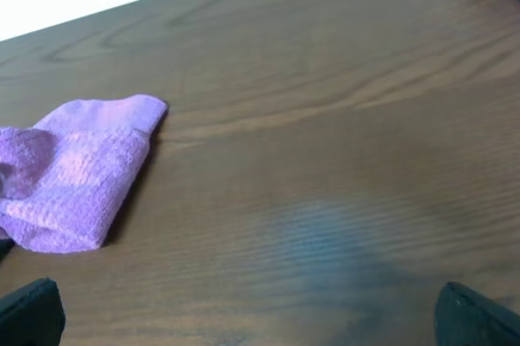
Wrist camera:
- By how much should the gripper move forward to bring its tips level with the cloth at (70, 160)? Answer in millimeters.
- 261 millimeters
- Give the horizontal offset in the image from the fingertips to the cloth at (70, 160). Answer in millimeters.
- 164 millimeters left
